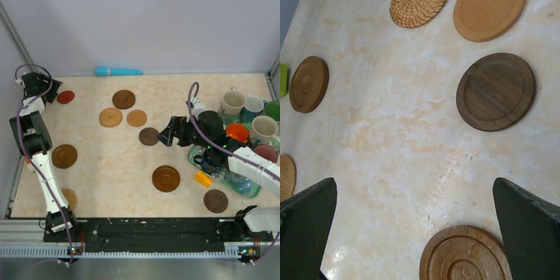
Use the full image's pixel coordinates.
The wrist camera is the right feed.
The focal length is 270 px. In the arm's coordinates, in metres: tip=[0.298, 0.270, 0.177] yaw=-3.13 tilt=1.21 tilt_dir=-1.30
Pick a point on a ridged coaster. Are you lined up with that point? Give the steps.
Ridged coaster: at (467, 262)
Going straight down, the gripper lands at: (503, 199)
Gap right in the picture ≈ -0.043 m
Gap up in the picture ≈ -0.066 m
Picture right, in the arm's axes = (cos(yaw), sin(yaw)) = (cos(-3.13), sin(-3.13)) = (-1.000, -0.012)
Picture up, in the arm's axes = (-sin(yaw), cos(yaw)) = (0.012, -1.000)
Move = gap right · picture right + gap up · picture up = -0.043 · (-1.000, -0.012) + (-0.066) · (0.012, -1.000) = (0.042, 0.067) m
Goal = tip + move = (0.298, 0.270) + (0.042, 0.067) = (0.340, 0.337) m
Length of the move = √(0.042² + 0.067²) = 0.079 m
Lined up (within 0.02 m)? 0.079 ≥ 0.02, so no
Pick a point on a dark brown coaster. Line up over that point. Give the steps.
Dark brown coaster: at (496, 92)
Going straight down, the gripper lands at: (503, 199)
Gap right in the picture ≈ 0.005 m (measured in the arm's xy plane; from this camera angle, the point appears left of the landing spot)
Gap up in the picture ≈ 0.115 m
Picture right, in the arm's axes = (cos(yaw), sin(yaw)) = (cos(-3.13), sin(-3.13)) = (-1.000, -0.012)
Picture up, in the arm's axes = (-sin(yaw), cos(yaw)) = (0.012, -1.000)
Move = gap right · picture right + gap up · picture up = 0.005 · (-1.000, -0.012) + 0.115 · (0.012, -1.000) = (-0.004, -0.115) m
Goal = tip + move = (0.298, 0.270) + (-0.004, -0.115) = (0.294, 0.155) m
Length of the move = √((-0.004)² + (-0.115)²) = 0.115 m
Lined up already (within 0.02 m)? 0.115 ≥ 0.02, so no
